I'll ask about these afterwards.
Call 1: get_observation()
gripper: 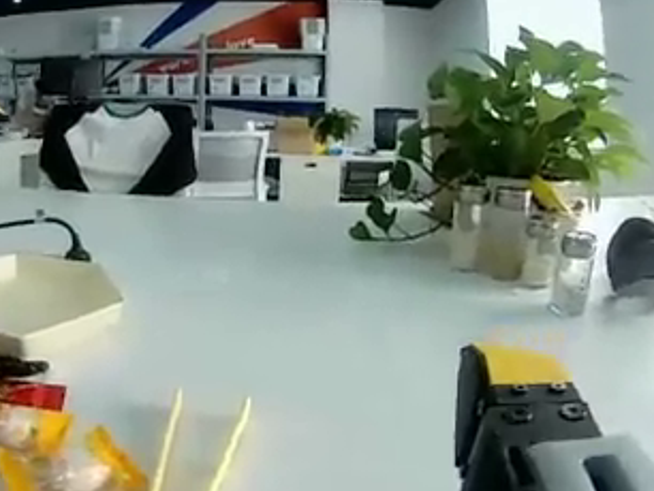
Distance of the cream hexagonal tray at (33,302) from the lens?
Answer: About 0.4 meters
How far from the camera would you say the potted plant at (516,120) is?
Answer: About 0.6 meters
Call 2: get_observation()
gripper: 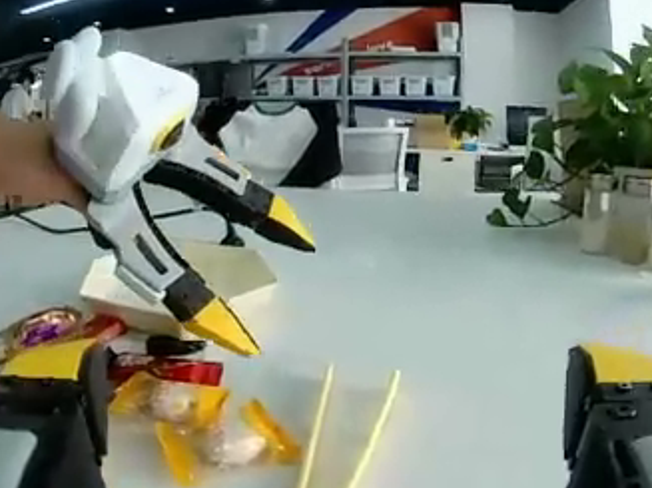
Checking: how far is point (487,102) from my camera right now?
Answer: About 4.5 meters
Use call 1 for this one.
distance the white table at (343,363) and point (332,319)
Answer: About 0.1 meters
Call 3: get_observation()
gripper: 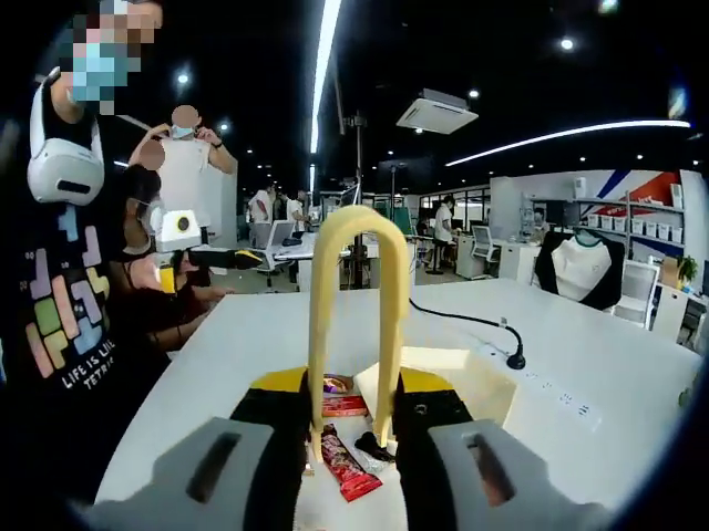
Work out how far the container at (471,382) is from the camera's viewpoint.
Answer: About 0.3 meters
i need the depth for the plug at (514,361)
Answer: About 0.3 meters
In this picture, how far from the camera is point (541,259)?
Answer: About 0.8 meters
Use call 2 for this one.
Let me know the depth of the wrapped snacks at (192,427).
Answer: About 0.2 meters
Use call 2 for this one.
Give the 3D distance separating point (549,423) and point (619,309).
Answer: About 0.2 meters
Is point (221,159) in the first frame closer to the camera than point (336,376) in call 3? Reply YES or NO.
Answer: NO
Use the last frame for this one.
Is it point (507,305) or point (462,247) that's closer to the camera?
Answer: Point (507,305)
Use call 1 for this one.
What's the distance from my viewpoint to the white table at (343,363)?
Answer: About 0.4 meters
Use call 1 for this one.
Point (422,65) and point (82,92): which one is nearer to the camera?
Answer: Point (82,92)
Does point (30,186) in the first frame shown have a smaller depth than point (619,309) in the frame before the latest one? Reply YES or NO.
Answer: NO
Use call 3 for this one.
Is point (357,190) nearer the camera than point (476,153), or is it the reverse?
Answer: Point (357,190)
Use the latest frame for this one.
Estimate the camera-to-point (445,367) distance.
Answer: About 0.3 meters
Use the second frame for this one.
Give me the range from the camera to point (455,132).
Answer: About 2.9 meters
